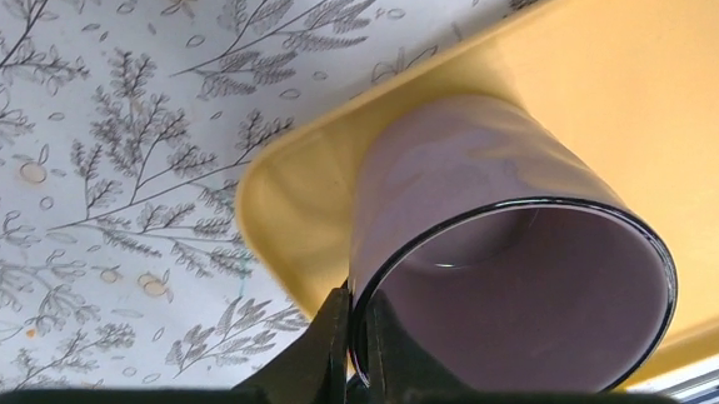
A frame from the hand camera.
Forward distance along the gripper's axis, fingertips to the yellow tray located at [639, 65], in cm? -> 8.6
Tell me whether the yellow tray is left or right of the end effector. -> right
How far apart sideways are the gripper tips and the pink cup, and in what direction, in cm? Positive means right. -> +6.1
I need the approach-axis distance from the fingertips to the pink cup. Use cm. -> 3.2
